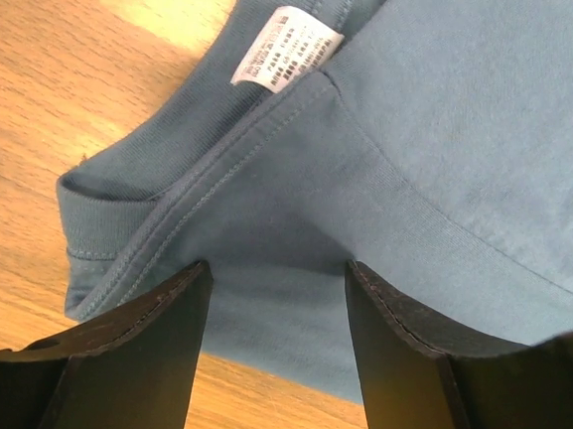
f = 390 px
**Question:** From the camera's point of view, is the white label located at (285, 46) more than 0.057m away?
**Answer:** yes

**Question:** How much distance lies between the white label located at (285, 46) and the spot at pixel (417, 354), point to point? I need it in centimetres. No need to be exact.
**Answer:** 10cm

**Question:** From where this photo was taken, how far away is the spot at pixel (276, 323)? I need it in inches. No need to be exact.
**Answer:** 6in

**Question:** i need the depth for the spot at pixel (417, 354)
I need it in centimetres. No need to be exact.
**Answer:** 6cm

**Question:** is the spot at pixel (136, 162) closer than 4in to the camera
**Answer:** no

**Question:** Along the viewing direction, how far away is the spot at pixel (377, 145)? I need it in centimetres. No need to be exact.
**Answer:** 14cm

